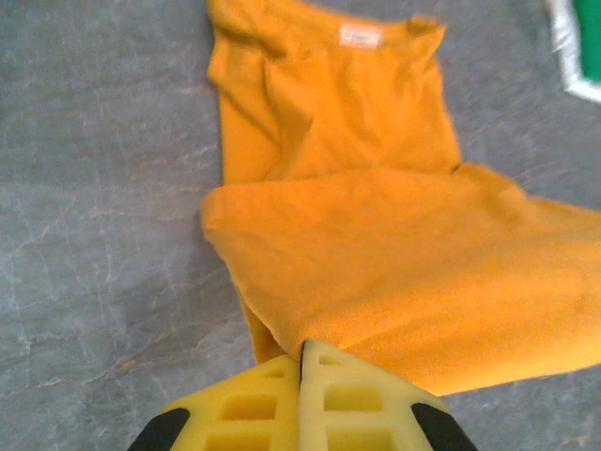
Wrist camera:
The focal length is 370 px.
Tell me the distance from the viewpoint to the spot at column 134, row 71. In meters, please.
Approximately 0.274 m
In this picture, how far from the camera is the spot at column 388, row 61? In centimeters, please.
Approximately 35.2 cm
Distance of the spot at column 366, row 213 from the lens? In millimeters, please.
Approximately 278 mm
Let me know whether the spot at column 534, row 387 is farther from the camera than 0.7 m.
No
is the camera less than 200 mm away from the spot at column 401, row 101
No
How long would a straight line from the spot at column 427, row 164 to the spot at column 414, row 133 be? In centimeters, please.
Approximately 3.2 cm
